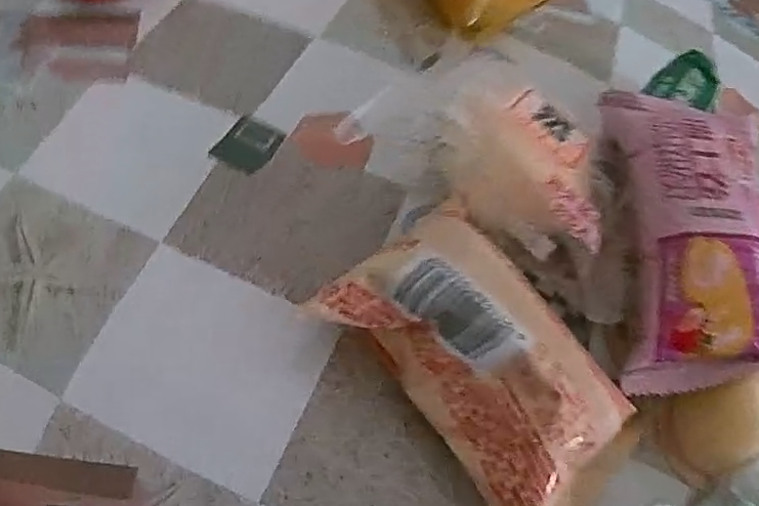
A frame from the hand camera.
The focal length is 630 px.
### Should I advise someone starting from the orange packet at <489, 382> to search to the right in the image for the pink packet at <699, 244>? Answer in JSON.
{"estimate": "yes"}

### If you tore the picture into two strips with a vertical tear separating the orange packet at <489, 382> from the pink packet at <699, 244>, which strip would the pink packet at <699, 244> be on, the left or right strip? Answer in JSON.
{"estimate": "right"}

